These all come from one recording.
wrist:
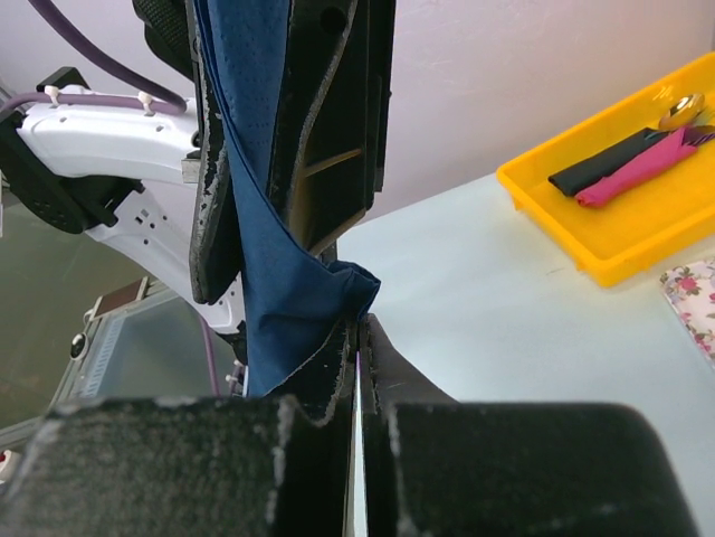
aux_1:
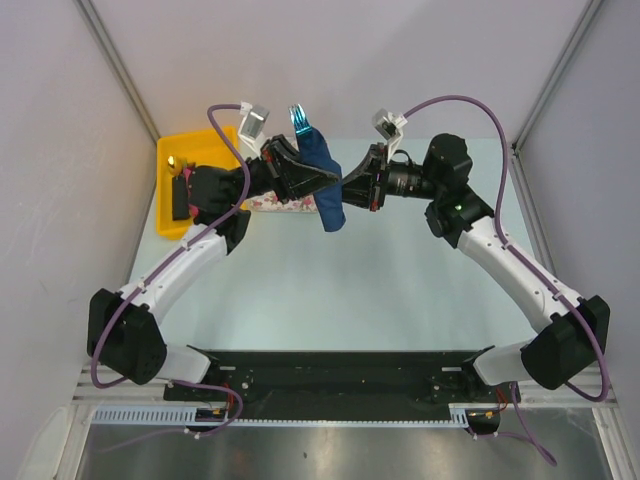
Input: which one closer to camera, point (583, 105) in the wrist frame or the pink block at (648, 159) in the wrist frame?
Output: the pink block at (648, 159) in the wrist frame
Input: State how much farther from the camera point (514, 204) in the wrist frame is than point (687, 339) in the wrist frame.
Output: about 21.1 cm
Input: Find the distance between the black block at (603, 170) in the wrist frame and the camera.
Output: about 62.9 cm
